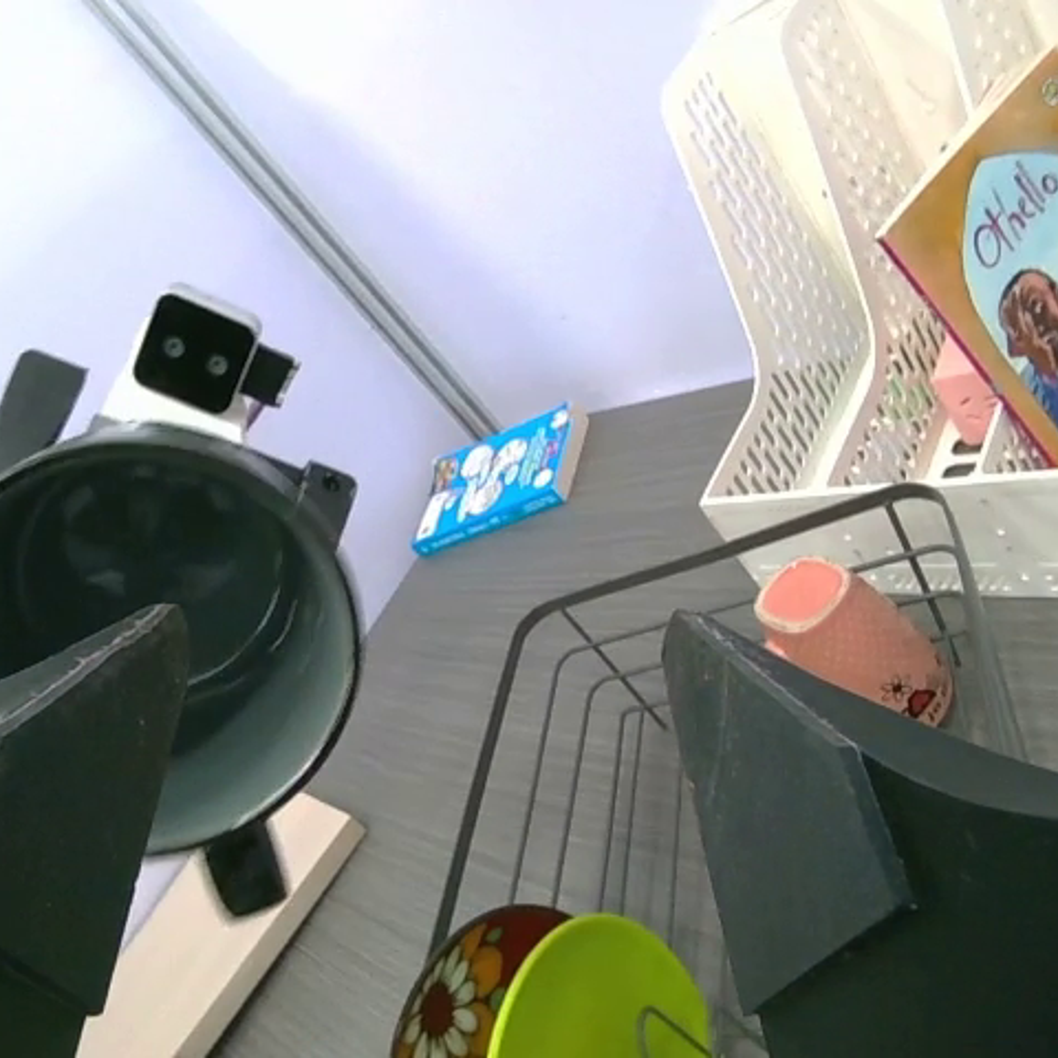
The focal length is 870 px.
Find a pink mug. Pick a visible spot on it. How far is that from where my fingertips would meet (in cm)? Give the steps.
Where the fingertips would meet: at (421, 632), depth ≈ 14.9 cm
Pink mug: at (827, 622), depth ≈ 38.1 cm
Forward = object depth − fingertip depth = 38.1 − 14.9 = 23.2 cm
Right of the fingertips ≈ 17.6 cm
Down from the fingertips ≈ 2.4 cm
Straight-line distance = √(forward² + right² + down²) = √(23.2² + 17.6² + 2.4²) = 29.2 cm
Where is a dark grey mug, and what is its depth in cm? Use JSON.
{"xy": [122, 519], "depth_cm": 22.7}
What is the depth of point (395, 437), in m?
0.988
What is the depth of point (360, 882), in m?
0.645
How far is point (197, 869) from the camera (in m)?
0.782
